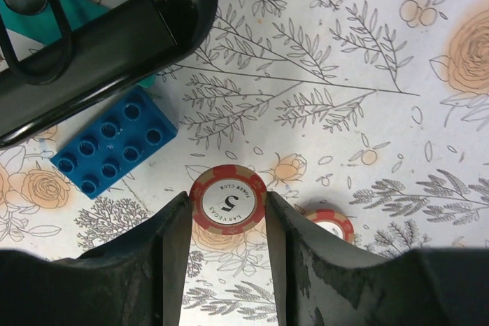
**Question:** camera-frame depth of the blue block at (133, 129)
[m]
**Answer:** Looks like 0.155 metres.

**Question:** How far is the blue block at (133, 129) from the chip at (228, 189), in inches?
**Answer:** They're about 2.3 inches apart.

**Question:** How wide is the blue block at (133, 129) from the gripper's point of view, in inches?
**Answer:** Roughly 1.2 inches.

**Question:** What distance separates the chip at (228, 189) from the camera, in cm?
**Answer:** That's 14.5 centimetres.

